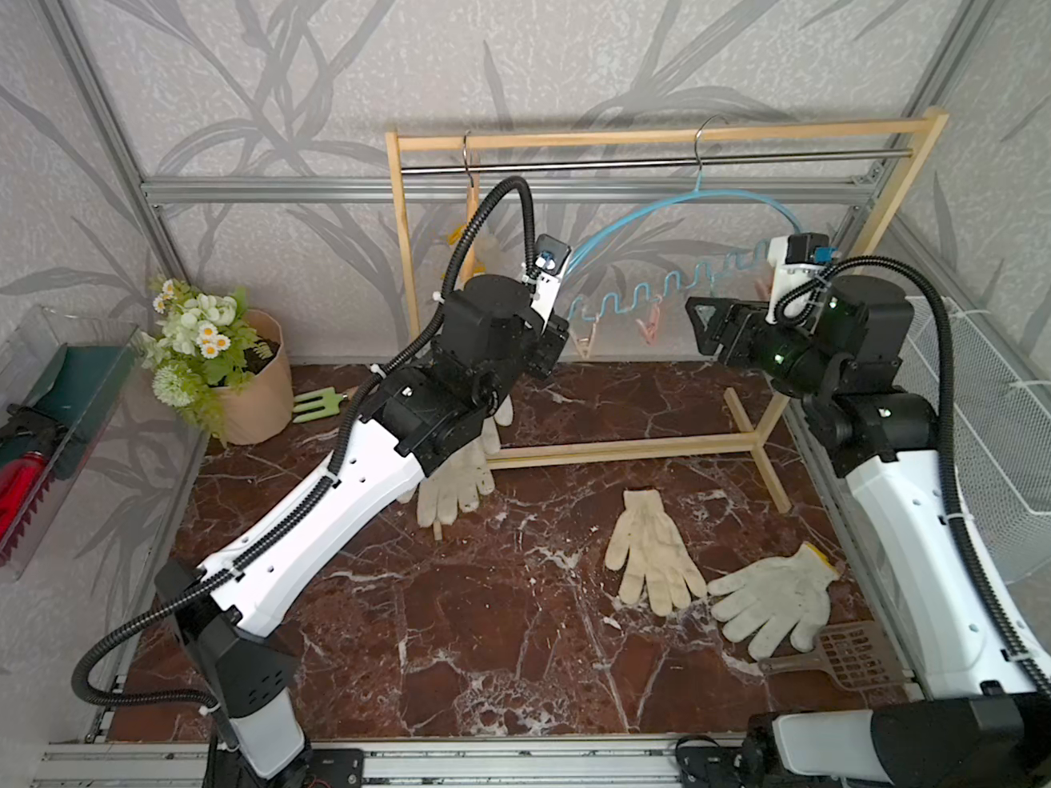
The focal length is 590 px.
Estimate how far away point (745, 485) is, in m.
1.046
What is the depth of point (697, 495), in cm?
102.8
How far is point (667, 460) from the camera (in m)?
1.075
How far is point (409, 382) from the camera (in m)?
0.500
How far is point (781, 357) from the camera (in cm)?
59.3
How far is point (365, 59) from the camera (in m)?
0.833
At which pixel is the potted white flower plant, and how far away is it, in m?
(225, 362), 0.888 m
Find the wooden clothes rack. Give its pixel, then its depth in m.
(933, 120), 0.638 m
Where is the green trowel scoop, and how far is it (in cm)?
(69, 396), 73.9 cm
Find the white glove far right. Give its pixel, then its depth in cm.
(764, 599), 90.6 cm
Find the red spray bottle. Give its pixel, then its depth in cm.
(7, 499), 60.8 cm
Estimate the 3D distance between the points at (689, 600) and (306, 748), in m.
0.580
